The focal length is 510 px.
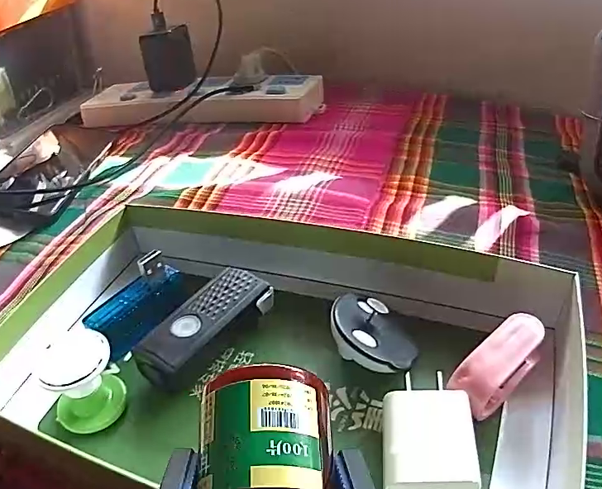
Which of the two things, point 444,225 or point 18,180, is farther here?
point 18,180

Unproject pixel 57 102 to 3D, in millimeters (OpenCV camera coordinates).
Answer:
(-331, -212, 637)

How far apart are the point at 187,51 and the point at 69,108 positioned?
0.732 feet

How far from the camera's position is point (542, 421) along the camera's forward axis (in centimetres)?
18.3

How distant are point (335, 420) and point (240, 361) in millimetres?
53

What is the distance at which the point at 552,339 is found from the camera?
218mm

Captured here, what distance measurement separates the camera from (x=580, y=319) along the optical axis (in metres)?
0.181

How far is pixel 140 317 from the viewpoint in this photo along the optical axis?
23.2 centimetres

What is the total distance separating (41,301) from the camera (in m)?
0.226

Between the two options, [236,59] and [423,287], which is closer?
[423,287]

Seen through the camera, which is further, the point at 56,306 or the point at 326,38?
the point at 326,38

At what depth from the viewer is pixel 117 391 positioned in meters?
0.204

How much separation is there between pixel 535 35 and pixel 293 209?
0.330 metres

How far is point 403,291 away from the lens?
24.1 centimetres

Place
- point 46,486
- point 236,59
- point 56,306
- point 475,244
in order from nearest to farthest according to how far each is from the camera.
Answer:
point 46,486 → point 56,306 → point 475,244 → point 236,59

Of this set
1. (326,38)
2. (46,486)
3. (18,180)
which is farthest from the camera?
(326,38)

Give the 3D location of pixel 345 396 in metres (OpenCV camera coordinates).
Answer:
(0.019, 0.062, 0.202)

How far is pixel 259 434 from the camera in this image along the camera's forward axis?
0.097m

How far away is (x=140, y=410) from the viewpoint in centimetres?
20.1

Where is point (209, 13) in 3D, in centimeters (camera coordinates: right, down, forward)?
(-10.3, -28.3, 56.5)

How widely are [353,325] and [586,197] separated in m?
0.245

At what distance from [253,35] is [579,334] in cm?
50.3

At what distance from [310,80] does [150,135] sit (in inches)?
6.41
